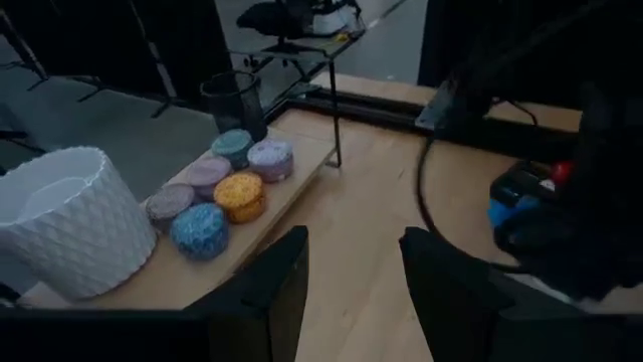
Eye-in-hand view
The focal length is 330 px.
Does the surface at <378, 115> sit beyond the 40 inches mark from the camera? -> nope
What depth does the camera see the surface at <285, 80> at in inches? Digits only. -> 98.6
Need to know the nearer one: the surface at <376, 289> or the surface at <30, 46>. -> surface at <376, 289>
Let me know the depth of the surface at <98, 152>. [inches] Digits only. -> 13.6
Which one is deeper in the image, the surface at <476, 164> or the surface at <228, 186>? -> surface at <476, 164>
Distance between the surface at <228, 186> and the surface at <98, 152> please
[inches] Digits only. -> 5.6
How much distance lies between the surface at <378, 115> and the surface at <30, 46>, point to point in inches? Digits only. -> 156.3
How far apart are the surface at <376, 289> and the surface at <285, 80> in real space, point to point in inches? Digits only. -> 92.3
